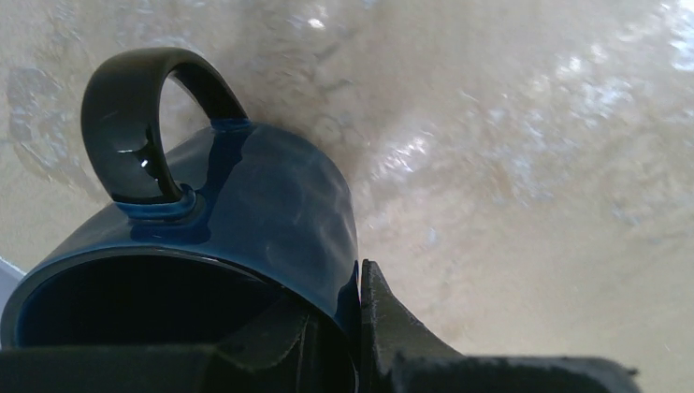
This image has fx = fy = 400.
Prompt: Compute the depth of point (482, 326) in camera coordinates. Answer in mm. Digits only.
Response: 237

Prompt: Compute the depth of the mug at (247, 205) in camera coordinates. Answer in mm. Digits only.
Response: 108

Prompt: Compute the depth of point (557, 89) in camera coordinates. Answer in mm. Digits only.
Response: 151

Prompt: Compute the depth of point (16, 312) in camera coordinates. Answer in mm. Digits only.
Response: 96

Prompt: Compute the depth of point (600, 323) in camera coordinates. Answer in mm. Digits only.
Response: 227

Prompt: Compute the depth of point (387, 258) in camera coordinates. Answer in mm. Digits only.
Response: 211

